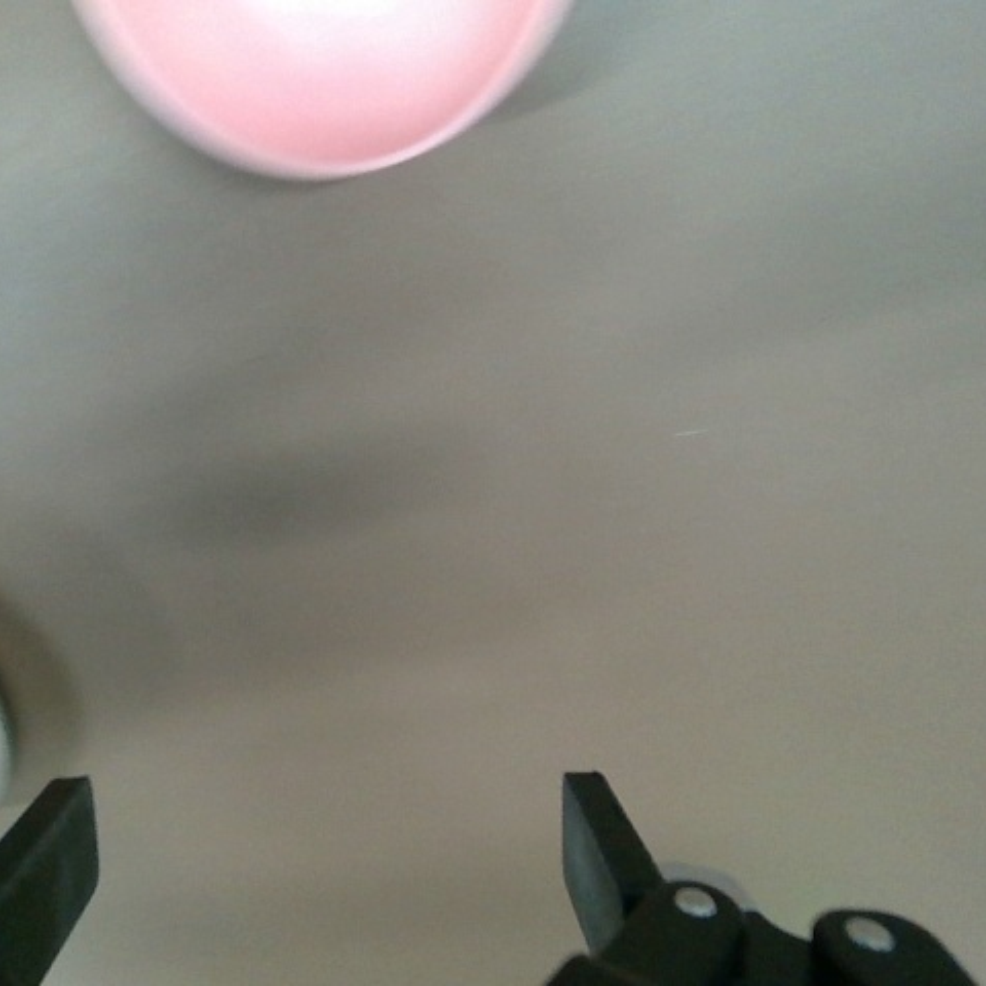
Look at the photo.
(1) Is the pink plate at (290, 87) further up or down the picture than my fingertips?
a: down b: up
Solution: b
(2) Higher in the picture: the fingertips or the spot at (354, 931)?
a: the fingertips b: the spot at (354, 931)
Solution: a
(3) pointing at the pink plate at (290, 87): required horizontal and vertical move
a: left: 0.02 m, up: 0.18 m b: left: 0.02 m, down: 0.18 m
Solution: a
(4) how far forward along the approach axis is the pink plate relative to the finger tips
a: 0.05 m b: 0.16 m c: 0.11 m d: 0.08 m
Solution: c
